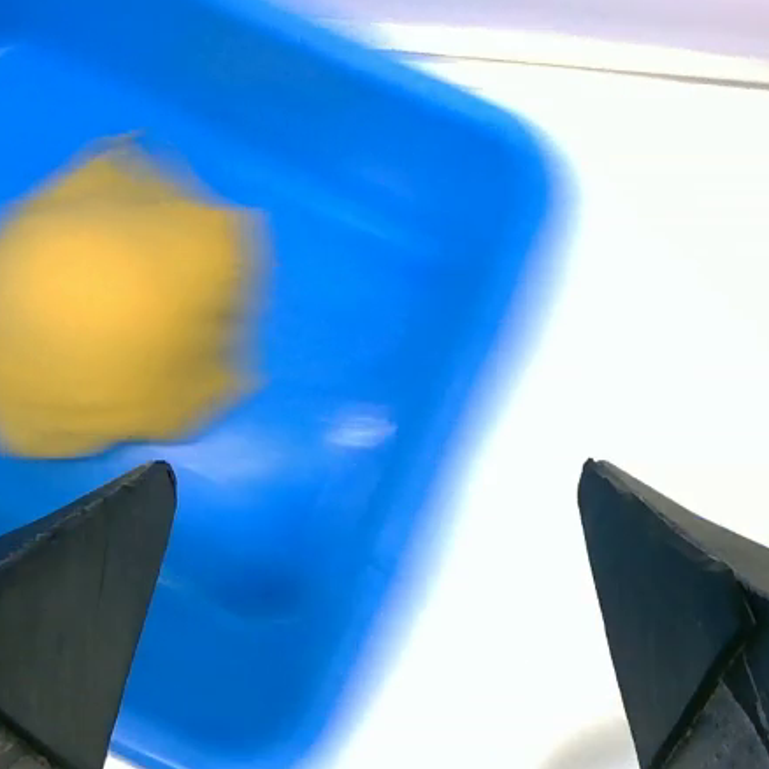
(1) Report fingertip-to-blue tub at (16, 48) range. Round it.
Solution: 42 cm.
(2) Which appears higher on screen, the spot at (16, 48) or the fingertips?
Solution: The spot at (16, 48).
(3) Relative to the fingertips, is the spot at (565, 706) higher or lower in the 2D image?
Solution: Lower.
